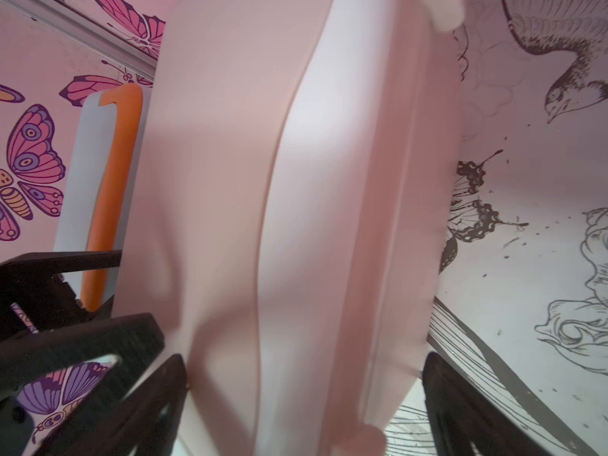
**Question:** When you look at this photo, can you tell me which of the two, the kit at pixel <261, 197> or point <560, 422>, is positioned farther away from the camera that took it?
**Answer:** Point <560, 422> is further.

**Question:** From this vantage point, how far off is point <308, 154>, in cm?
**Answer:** It's roughly 7.2 centimetres from the lens.

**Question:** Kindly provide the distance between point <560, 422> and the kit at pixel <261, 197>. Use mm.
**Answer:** Straight line: 203 millimetres.

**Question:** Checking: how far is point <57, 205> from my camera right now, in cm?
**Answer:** It's roughly 46.4 centimetres from the lens.

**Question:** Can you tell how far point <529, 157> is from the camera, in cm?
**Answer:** 16.5 centimetres, roughly.

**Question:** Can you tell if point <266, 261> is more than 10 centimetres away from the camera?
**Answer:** No.

